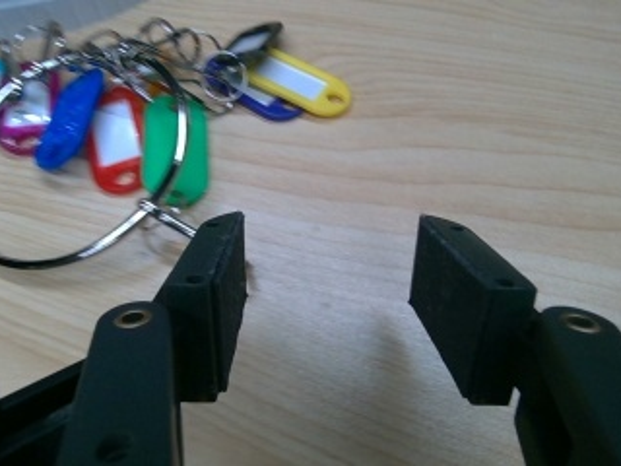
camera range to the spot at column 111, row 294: 4.9 inches
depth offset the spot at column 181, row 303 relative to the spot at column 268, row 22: -4.3 inches
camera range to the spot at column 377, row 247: 5.3 inches
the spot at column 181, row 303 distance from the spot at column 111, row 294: 2.6 inches
